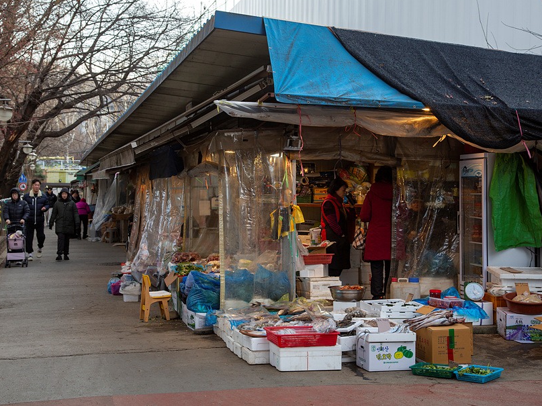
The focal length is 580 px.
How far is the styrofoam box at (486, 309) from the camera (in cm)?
769.5
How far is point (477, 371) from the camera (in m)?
5.754
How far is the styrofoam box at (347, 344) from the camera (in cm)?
639.5
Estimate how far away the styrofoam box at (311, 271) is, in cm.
831.2
